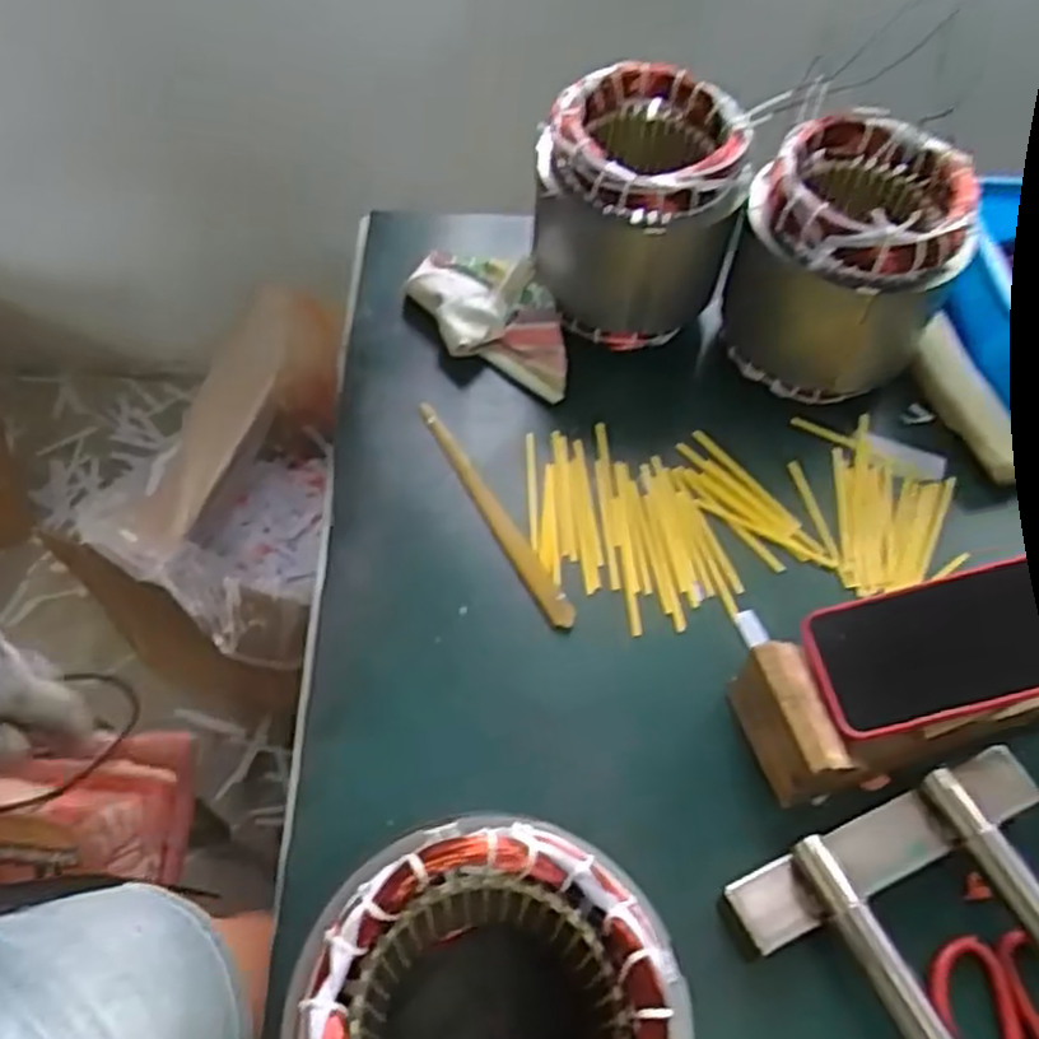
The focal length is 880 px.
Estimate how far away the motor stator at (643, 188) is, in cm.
69.3
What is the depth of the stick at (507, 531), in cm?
63.3
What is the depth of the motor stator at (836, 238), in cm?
67.4
